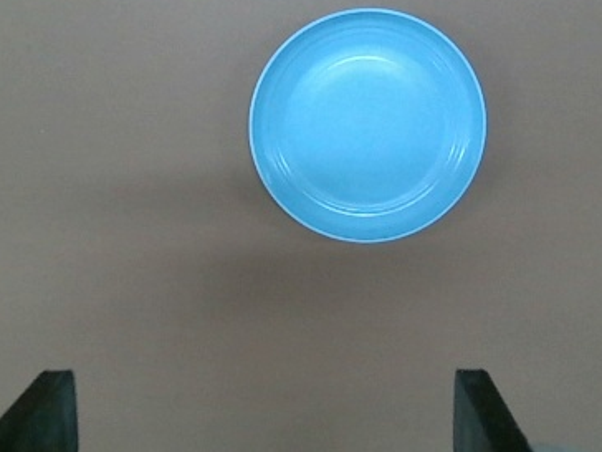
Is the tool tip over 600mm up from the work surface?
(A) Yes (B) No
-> (B)
